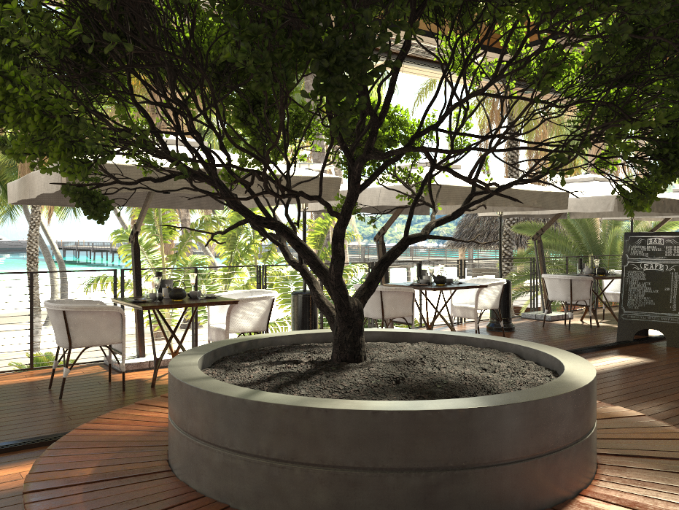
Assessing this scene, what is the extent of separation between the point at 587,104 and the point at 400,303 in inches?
187

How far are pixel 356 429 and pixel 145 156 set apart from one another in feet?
6.32

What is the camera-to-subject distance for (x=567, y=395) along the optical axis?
6.54ft

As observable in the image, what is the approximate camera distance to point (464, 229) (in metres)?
30.2

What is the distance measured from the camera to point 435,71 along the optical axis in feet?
21.0

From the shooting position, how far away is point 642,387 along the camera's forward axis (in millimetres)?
5791

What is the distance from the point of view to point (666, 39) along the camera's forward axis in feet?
6.29

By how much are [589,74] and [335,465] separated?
1.79 m

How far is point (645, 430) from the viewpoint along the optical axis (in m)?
2.70

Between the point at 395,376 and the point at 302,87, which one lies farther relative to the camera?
the point at 302,87

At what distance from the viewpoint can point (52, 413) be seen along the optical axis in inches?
193

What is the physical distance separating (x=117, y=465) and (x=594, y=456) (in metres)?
1.63

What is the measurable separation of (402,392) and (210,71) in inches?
75.2

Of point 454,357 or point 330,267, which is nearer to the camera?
point 330,267

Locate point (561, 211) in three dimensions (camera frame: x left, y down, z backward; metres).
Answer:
(-3.09, -0.61, -9.04)

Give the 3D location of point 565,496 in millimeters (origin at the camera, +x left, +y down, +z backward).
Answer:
(-686, 732, -1996)

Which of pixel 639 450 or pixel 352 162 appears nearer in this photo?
pixel 352 162

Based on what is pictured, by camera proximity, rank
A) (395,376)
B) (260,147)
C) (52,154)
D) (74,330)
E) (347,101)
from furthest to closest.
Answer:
(74,330) > (260,147) > (395,376) > (52,154) > (347,101)

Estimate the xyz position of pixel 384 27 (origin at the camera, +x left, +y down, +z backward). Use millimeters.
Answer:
(-87, -440, -1240)

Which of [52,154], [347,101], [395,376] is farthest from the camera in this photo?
[395,376]

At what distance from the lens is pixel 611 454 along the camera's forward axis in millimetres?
2414

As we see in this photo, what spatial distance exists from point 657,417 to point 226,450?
3951mm

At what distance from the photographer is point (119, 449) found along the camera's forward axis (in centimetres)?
246
